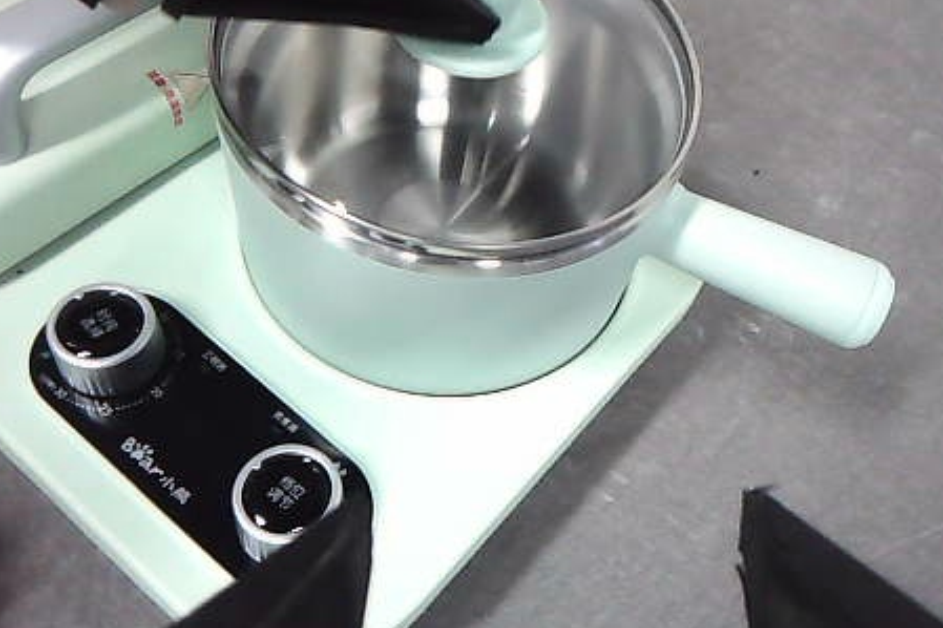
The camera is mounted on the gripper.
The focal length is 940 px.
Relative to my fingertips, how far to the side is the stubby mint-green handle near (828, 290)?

Right: 9.1 centimeters

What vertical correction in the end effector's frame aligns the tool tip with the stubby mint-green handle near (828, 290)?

Down: 4.0 centimeters

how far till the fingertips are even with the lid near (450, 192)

22.0 centimeters

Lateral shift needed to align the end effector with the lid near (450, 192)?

Left: 3.7 centimeters

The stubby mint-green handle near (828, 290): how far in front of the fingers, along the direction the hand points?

19.2 centimeters

